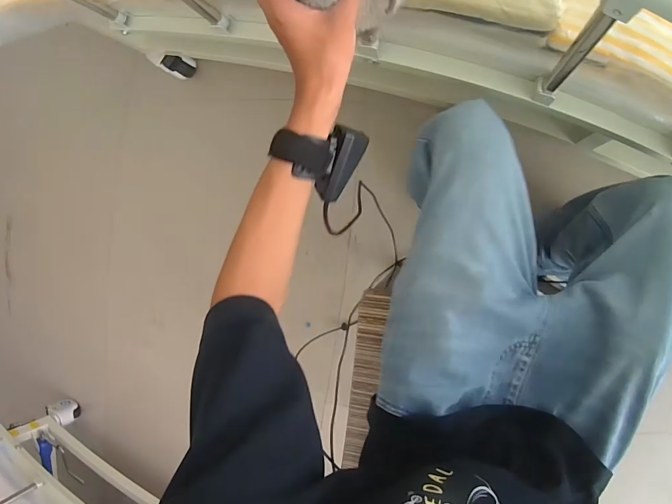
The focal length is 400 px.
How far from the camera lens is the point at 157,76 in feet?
3.495

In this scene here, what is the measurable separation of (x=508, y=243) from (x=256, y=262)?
279 mm

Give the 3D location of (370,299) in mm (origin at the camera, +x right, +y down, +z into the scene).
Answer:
(50, 68, 581)

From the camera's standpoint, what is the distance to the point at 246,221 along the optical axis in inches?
12.76

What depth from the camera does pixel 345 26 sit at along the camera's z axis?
11.28 inches

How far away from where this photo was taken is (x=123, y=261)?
122.1cm

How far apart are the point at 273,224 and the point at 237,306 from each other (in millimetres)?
72

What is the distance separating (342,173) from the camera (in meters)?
0.366

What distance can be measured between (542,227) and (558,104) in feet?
1.247

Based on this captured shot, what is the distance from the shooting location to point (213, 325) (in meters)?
0.323

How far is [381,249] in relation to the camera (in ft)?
3.296

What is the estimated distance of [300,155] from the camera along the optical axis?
0.314 m

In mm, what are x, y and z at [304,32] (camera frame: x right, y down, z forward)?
(-22, -171, 282)

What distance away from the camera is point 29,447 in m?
0.984

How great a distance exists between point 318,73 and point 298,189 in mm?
95

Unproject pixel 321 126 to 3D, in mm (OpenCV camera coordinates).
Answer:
(-10, -101, 314)

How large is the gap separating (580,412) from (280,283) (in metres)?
0.370
